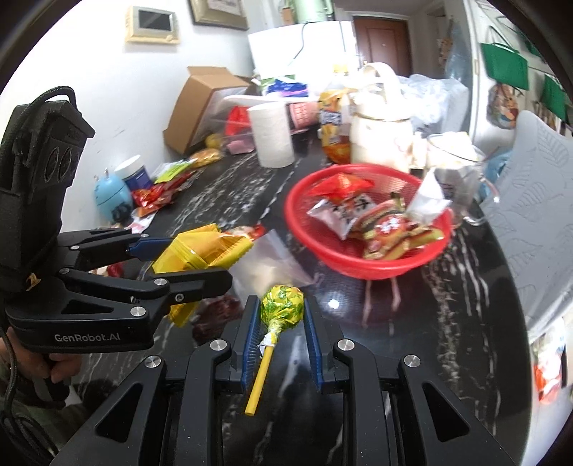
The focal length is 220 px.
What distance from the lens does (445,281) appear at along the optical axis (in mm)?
188

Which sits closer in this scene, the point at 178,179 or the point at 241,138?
the point at 178,179

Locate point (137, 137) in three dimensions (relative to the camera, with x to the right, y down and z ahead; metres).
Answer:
(-0.399, -0.297, 0.460)

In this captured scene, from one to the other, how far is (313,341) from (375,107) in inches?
10.99

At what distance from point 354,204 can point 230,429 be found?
10.36 inches

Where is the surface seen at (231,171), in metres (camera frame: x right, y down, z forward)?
(-0.111, -0.164, 0.464)

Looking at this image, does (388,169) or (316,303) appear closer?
(316,303)

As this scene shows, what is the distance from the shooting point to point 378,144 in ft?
0.821

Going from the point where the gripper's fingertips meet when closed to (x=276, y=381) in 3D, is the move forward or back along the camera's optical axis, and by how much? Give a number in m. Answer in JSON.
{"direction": "forward", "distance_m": 0.028}

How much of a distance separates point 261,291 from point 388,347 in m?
0.129

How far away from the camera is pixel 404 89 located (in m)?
0.555

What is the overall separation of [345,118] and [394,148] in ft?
0.401

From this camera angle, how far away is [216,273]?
0.414 feet

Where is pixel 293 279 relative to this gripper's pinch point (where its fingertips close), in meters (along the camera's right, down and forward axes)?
(0.010, -0.004, 0.079)

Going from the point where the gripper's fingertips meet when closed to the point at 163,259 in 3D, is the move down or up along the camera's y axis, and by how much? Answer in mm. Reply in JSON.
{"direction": "up", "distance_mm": 27}

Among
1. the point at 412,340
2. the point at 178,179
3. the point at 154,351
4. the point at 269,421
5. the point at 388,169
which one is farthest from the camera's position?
the point at 178,179

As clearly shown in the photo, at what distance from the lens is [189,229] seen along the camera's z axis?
0.330 metres

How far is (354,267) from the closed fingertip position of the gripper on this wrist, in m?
0.067

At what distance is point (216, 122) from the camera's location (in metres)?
0.516

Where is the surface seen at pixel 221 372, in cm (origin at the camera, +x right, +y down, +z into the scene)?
(-2.1, 4.5, 6.6)

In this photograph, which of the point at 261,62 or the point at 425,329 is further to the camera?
the point at 261,62

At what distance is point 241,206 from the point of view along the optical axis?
34.8cm

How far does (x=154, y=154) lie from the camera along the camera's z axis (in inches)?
21.10

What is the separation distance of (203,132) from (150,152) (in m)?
0.168

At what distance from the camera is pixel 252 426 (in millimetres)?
130

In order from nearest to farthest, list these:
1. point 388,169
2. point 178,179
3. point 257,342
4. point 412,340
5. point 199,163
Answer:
point 257,342 → point 412,340 → point 388,169 → point 178,179 → point 199,163

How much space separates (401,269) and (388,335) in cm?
6.4
